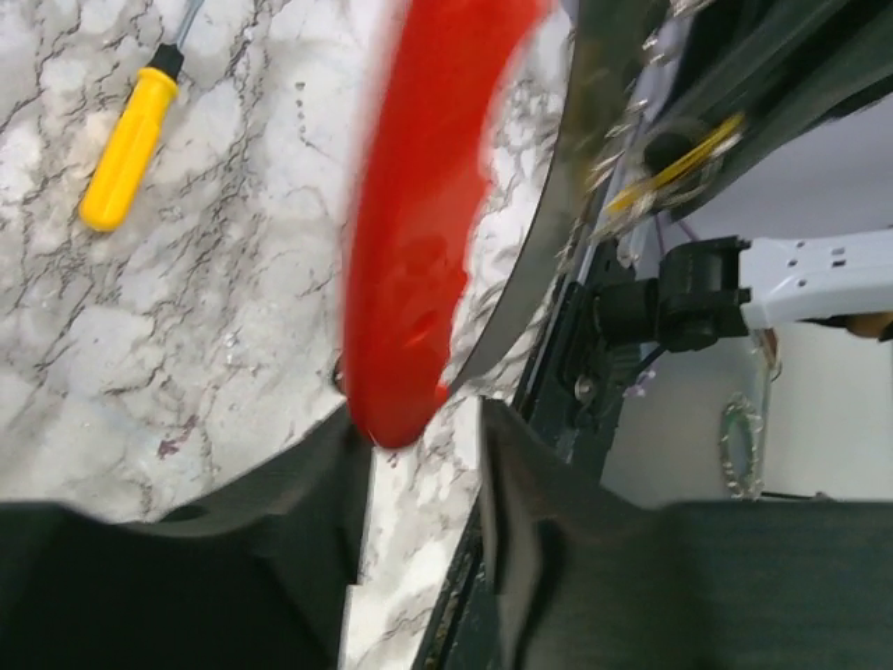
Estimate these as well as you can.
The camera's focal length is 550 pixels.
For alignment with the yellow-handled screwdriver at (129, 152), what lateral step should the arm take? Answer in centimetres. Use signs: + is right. -13.9
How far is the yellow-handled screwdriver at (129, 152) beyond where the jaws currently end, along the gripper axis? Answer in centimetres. 14.2
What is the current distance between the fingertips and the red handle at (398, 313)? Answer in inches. 2.1
